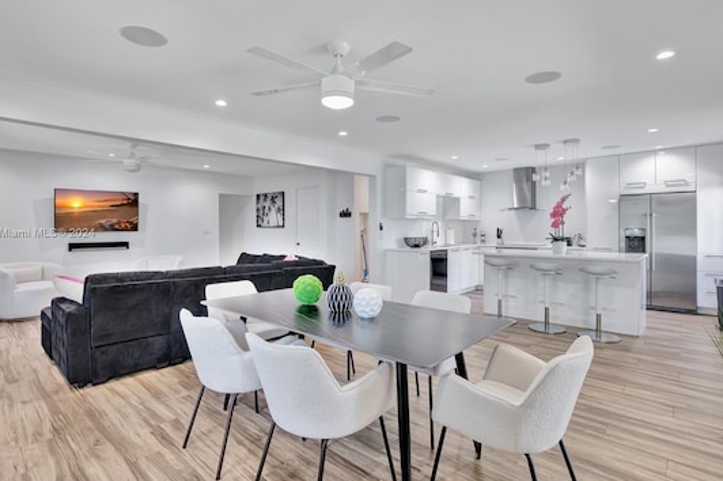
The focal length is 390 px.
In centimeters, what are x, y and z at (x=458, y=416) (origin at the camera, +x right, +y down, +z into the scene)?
(42, 76, 173)

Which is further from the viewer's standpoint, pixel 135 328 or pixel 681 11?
pixel 135 328

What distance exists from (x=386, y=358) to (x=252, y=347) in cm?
59

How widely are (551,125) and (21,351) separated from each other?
6.46m

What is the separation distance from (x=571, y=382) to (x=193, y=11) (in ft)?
8.66

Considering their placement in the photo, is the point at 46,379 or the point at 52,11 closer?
the point at 52,11

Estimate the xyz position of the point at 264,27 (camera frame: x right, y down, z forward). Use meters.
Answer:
(-0.59, -1.29, 2.35)

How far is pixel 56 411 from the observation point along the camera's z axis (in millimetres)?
2818

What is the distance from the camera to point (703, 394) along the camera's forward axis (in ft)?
10.2

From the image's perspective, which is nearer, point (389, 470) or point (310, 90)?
point (389, 470)

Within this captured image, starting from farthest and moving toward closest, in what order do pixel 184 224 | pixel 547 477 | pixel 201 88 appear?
pixel 184 224
pixel 201 88
pixel 547 477

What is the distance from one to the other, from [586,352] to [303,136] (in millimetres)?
4356

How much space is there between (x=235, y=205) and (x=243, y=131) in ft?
18.5

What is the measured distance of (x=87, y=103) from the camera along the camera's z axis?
3476mm

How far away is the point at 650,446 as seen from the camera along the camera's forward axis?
7.81 feet

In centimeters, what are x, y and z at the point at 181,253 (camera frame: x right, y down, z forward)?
(-377, 27, 817)

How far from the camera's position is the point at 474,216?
8.51 meters

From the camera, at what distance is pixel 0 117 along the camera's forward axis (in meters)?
3.09

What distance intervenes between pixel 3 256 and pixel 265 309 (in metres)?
6.07

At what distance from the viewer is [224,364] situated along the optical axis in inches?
83.6

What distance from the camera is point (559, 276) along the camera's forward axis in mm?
5192

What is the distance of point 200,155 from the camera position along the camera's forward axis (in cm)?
670

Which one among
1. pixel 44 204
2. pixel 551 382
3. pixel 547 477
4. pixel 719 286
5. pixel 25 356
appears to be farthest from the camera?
pixel 44 204
